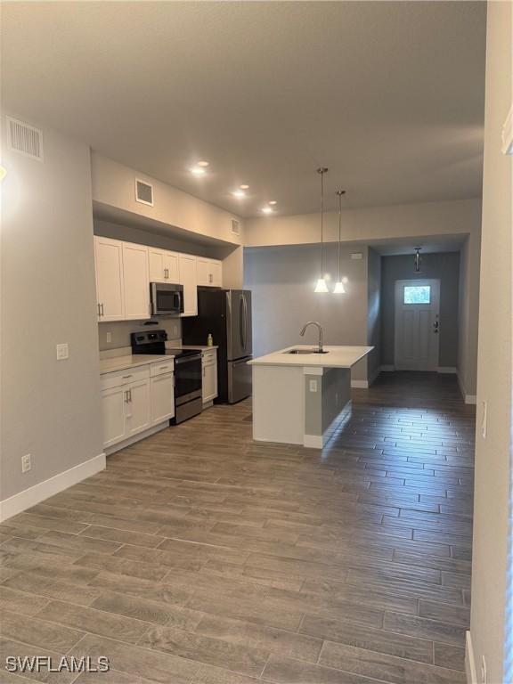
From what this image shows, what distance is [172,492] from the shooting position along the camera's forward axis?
3525mm

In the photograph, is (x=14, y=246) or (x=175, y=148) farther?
(x=175, y=148)

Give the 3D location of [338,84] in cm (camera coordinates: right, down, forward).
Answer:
(54, -169, 290)

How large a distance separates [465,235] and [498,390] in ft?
19.6

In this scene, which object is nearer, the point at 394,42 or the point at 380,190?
the point at 394,42

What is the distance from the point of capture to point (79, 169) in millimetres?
3816

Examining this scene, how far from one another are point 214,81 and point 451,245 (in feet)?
21.8

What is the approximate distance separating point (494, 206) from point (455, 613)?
74.1 inches

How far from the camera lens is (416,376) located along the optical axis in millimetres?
9234

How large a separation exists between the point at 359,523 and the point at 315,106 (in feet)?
9.69

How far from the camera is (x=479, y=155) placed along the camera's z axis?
14.2 ft

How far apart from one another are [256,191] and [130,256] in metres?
1.83

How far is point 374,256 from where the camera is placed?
27.3ft

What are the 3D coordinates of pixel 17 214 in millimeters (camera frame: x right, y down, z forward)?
(-1742, -931, 3230)

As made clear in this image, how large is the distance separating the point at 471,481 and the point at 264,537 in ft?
6.33

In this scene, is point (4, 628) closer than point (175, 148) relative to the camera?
Yes

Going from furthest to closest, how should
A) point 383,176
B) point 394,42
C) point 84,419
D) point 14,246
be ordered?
point 383,176 > point 84,419 > point 14,246 > point 394,42

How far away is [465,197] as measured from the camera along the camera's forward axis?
6.08m

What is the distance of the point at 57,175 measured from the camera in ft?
11.8

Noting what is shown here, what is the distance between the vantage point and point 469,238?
6398mm

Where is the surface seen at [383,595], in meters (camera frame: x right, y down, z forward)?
(0.64, 1.29, 2.25)

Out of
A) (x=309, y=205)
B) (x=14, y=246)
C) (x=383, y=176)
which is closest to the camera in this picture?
(x=14, y=246)

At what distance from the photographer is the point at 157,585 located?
7.72 ft
